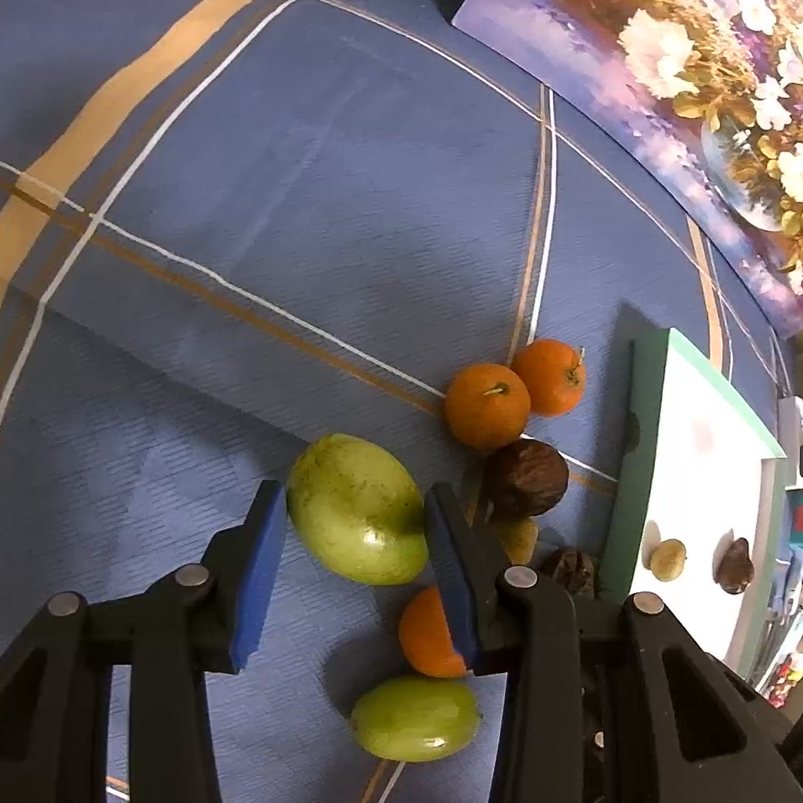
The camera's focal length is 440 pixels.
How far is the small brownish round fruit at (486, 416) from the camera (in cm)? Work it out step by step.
True span: about 3.4 cm
Opposite edges: (486, 363), (486, 450)
Span in the image = 450 - 363 = 87 px
Depth = focal length * true span / span in the image = 440 * 3.4 / 87 = 17.2 cm
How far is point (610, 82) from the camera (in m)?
0.252
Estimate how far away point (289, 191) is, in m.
0.175
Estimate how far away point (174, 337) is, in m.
0.149
